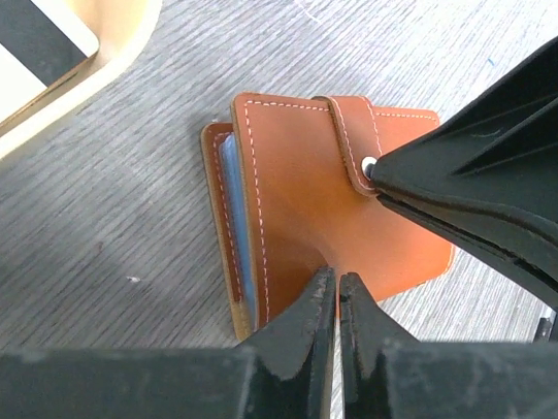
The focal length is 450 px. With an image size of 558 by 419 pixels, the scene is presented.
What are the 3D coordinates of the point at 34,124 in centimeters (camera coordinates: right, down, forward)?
(-4.0, -1.4, 8.0)

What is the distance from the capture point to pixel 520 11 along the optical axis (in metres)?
0.303

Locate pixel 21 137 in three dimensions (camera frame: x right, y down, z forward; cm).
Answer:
(-4.1, -1.2, 7.9)

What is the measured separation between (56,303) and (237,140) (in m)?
0.064

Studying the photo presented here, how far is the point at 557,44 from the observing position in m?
0.111

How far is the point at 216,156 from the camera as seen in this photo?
0.146 meters

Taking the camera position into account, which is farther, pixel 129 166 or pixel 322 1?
pixel 322 1

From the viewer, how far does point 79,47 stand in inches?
4.58

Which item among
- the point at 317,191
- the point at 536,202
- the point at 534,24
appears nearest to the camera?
the point at 536,202

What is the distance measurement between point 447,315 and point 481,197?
123 millimetres

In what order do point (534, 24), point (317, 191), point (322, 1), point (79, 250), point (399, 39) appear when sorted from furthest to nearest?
1. point (534, 24)
2. point (399, 39)
3. point (322, 1)
4. point (317, 191)
5. point (79, 250)

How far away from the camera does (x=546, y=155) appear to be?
0.349 ft

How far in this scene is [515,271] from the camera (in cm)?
10.1

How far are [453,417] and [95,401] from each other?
0.084ft

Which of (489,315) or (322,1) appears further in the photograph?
(489,315)

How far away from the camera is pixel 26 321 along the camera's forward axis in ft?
0.378

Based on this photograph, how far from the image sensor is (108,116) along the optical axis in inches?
5.20

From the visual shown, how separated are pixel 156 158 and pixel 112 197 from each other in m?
0.017

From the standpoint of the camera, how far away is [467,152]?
0.421 ft

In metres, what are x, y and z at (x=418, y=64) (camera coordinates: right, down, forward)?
(0.071, -0.074, 0.222)

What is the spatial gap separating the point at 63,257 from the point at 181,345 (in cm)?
4.1

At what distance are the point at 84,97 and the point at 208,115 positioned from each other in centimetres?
6.7
